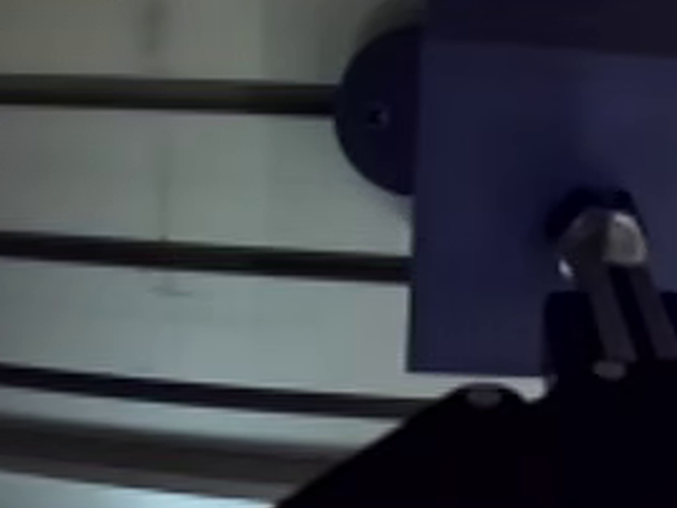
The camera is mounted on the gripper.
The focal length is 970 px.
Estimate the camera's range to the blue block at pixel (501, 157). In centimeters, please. 18.7 centimetres.
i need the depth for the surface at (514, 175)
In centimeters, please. 18.8 centimetres.
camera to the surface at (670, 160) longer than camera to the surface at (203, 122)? No.
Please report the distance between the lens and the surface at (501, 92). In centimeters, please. 18.1 centimetres.
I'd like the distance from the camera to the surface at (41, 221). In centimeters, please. 28.6 centimetres.
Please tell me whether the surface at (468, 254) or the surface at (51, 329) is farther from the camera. The surface at (51, 329).
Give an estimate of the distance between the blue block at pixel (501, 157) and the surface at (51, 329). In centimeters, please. 17.7 centimetres.
